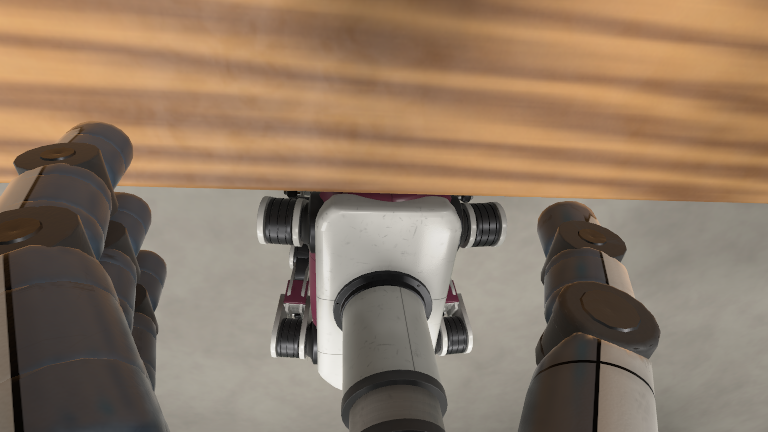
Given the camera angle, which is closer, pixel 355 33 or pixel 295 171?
pixel 355 33

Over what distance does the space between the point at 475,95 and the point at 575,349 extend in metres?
0.311

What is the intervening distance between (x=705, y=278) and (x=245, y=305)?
6.191 feet

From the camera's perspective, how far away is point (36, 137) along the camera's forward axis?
341mm

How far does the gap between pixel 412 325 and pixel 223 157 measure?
0.420 m

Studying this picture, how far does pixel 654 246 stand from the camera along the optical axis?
1508 mm

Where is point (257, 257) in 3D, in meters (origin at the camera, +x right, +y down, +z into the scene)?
(-0.446, 0.146, 1.371)

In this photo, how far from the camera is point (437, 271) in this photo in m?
0.738

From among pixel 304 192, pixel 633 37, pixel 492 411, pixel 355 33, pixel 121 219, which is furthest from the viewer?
pixel 492 411

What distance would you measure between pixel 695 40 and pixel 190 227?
1323 millimetres

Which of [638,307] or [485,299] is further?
[485,299]

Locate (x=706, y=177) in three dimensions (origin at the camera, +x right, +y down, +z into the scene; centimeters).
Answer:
(35.4, -4.2, 42.7)

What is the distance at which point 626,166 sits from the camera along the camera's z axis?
41.0 centimetres

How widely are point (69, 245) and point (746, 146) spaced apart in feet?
1.840

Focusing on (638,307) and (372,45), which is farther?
(372,45)

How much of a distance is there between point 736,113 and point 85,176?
524 mm

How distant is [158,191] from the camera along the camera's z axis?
3.944 feet

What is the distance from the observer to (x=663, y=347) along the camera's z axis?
1.867 m

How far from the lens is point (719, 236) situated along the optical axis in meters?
1.510

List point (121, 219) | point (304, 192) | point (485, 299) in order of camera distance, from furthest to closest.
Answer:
1. point (485, 299)
2. point (304, 192)
3. point (121, 219)

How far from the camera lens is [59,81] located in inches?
12.56

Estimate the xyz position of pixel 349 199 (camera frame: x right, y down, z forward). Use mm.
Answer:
(-60, -28, 671)

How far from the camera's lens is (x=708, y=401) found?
7.145ft
